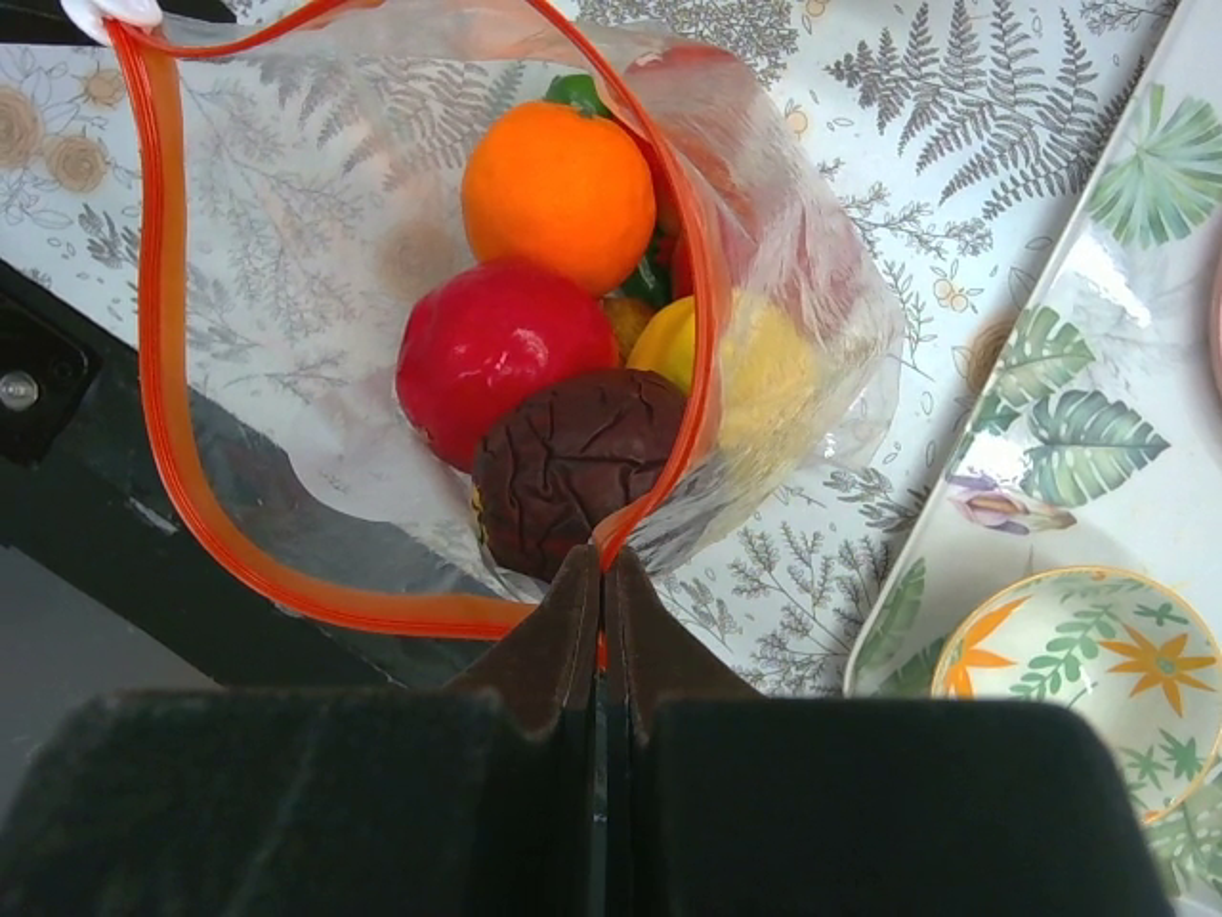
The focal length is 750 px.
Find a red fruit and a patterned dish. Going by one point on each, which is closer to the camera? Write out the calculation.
Red fruit: pixel (503, 333), depth ≈ 24.0 cm
Patterned dish: pixel (1100, 640), depth ≈ 34.6 cm
Compare the depths: 24.0 < 34.6
Answer: red fruit
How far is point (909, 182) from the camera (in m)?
0.35
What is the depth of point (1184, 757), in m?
0.32
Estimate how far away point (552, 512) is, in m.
0.20
